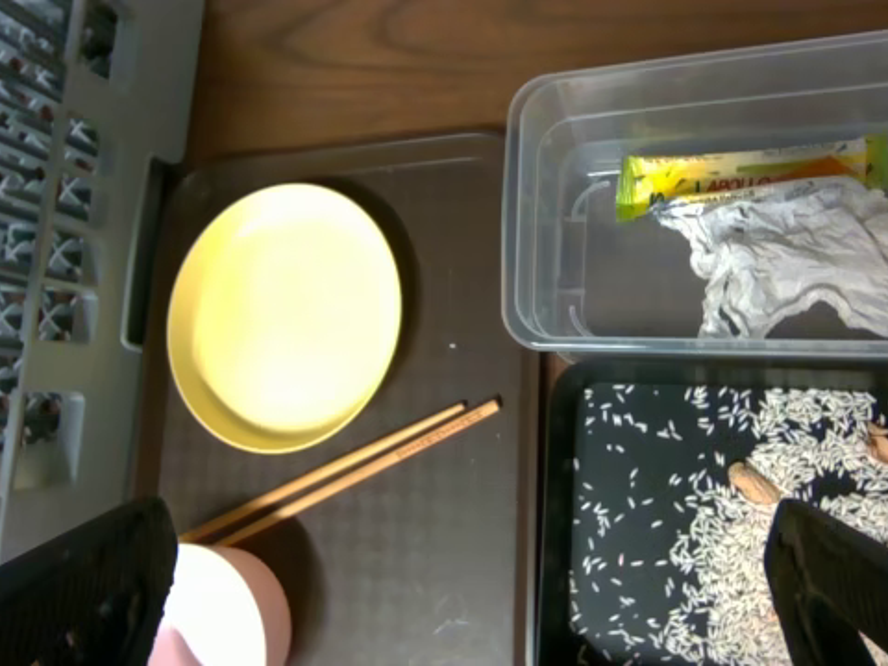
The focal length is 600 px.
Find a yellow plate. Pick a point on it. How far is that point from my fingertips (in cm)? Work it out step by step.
Where the fingertips would meet: at (461, 550), depth ≈ 9.5 cm
Yellow plate: at (285, 308), depth ≈ 42.7 cm
Ahead = object depth − fingertip depth = 42.7 − 9.5 = 33.2 cm
Right of the fingertips ≈ -12.6 cm
Down from the fingertips ≈ -5.1 cm
Distance = √(ahead² + right² + down²) = √(33.2² + (-12.6)² + (-5.1)²) = 35.9 cm
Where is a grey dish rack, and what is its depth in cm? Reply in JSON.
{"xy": [108, 123], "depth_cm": 42.2}
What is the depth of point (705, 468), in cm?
33.0
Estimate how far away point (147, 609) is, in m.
0.088
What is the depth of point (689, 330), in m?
0.338
